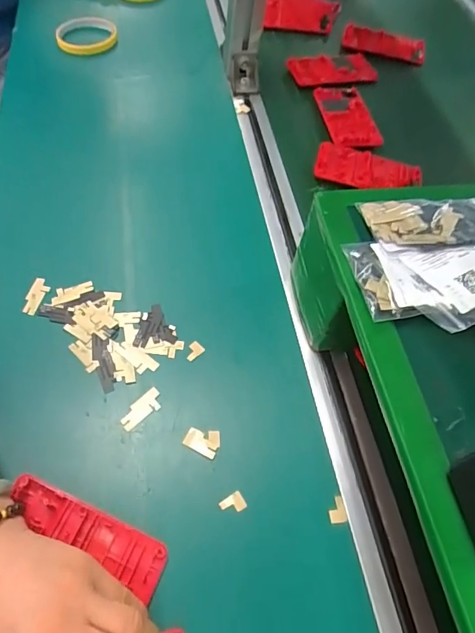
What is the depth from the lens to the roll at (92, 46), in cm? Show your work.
Edge pixels: (55, 36), (117, 36)
Physical size parallel to the image plane ≈ 9.4 cm
Size in pixels = 117 − 55 = 62 px
Focal length ≈ 450 px
Distance = focal length × physical size / size in pixels = 450 × 9.4 / 62 = 68.2 cm
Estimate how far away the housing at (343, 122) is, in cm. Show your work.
Edge pixels: (314, 90), (382, 145)
Physical size parallel to the image plane ≈ 11.2 cm
Size in pixels = √((382 − 314)² + (145 − 90)²) = 87 px
Distance = focal length × physical size / size in pixels = 450 × 11.2 / 87 = 57.9 cm
